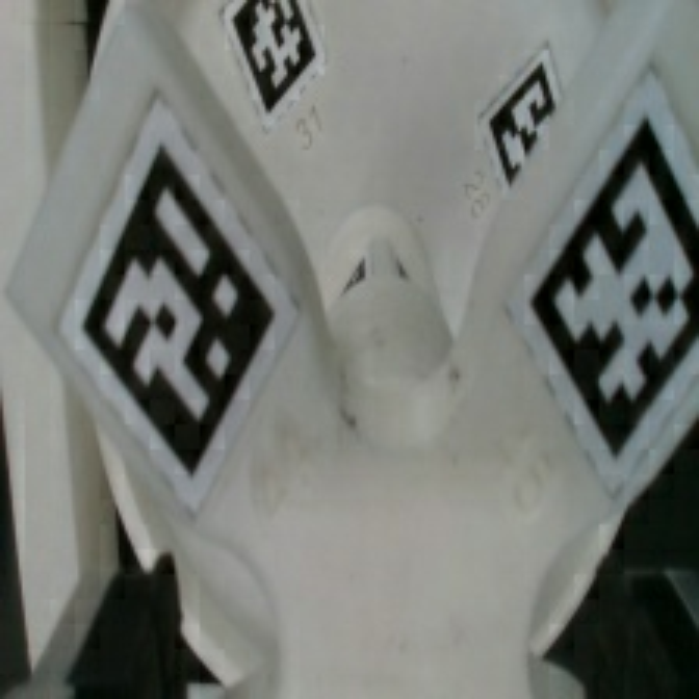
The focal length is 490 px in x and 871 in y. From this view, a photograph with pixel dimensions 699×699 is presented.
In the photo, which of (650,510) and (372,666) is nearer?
(372,666)

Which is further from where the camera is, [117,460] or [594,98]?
[117,460]

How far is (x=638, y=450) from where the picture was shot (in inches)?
2.85

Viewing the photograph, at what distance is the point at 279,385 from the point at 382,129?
110mm

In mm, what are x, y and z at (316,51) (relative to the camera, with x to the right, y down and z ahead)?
(-13, -55, 164)

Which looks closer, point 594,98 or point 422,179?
point 594,98

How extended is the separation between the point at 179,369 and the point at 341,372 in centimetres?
2.4

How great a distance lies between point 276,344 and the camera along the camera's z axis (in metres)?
0.07

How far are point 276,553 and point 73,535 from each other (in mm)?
126

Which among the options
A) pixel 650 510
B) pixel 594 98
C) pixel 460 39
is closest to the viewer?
pixel 594 98

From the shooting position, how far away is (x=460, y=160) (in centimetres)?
17.2

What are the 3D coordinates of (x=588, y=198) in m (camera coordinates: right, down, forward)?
(0.031, -0.011, 0.066)

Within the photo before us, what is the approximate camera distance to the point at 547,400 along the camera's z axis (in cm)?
7.1

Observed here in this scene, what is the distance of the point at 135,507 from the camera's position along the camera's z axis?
0.18 meters

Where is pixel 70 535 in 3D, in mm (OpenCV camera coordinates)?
(-96, 37, 168)

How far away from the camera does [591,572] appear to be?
0.609ft

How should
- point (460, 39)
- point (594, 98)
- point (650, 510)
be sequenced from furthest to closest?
point (650, 510) > point (460, 39) > point (594, 98)

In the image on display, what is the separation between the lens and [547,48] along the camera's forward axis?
0.17m

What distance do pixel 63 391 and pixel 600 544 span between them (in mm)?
190

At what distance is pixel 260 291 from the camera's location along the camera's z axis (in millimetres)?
69

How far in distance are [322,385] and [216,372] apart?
1.5cm

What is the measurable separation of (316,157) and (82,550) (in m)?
0.11

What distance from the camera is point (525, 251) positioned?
67mm
